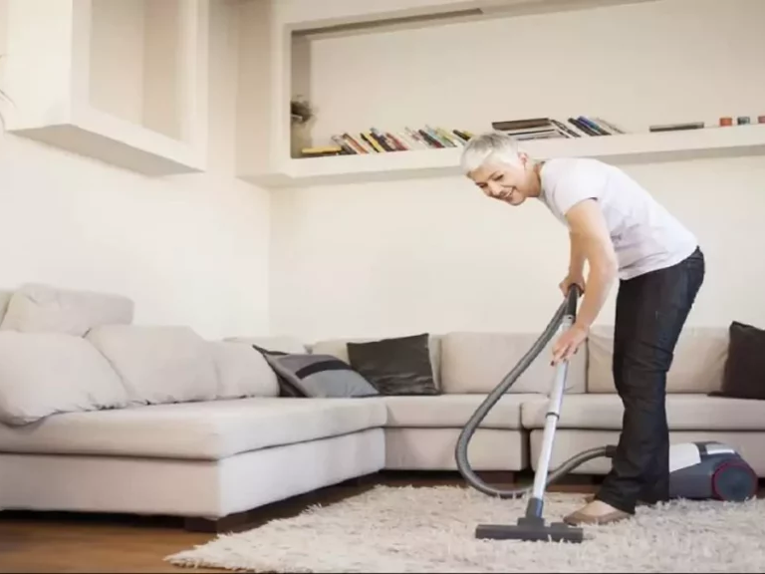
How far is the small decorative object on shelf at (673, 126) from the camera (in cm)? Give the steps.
Edge pixels: (648, 129), (704, 124)
Actual size: about 29.6 cm
Size in the image = sqrt((704 - 648)^2 + (129 - 124)^2) = 56 px
Focal length: about 920 px
Distance from the camera = focal length * actual size / size in the image = 920 * 29.6 / 56 = 486.3 cm
